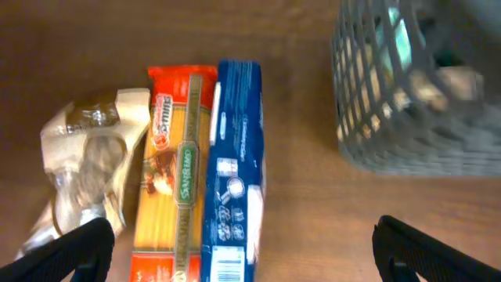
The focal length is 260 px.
Along the tool axis, the beige bag at (86,153) sits beyond the tool tip by 203mm.
In the pointing direction, the distance still to close between the jaws and the orange spaghetti packet at (176,173) is 191mm.
The blue packet at (235,173) lies at roughly 273mm from the camera.
